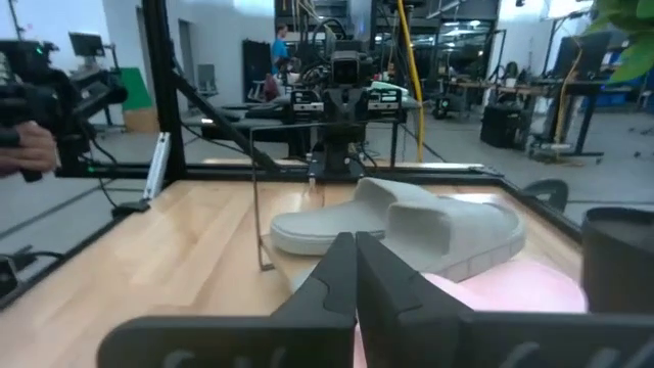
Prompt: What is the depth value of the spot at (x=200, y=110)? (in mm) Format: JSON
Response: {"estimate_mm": 704}

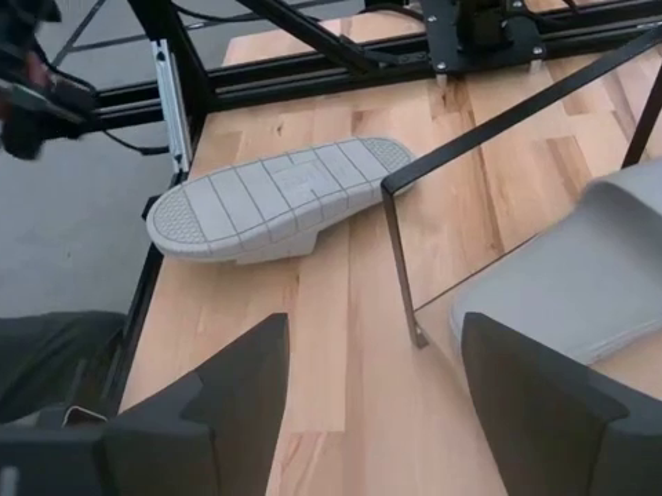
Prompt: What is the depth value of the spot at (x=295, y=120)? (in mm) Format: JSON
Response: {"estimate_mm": 553}

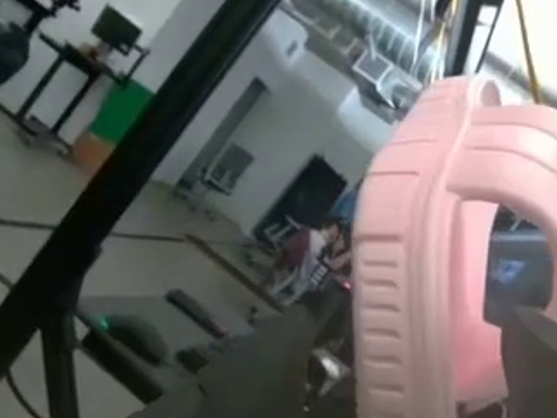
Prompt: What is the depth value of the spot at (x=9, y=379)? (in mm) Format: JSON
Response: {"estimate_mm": 643}

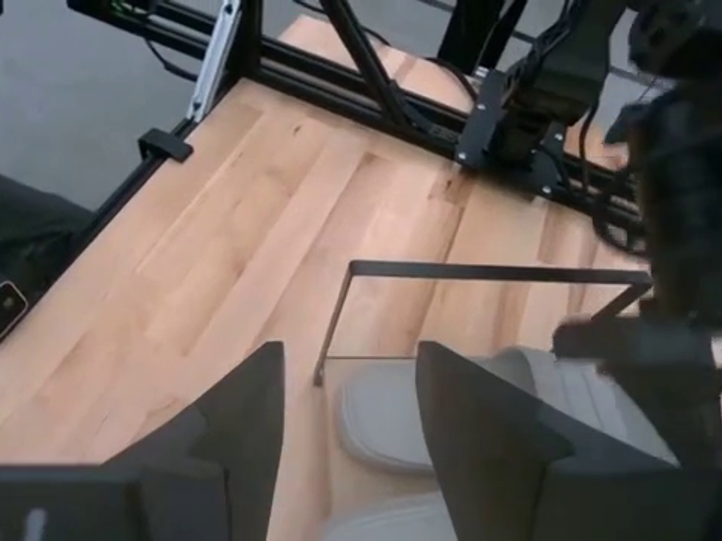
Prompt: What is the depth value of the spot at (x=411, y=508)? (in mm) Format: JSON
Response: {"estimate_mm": 331}

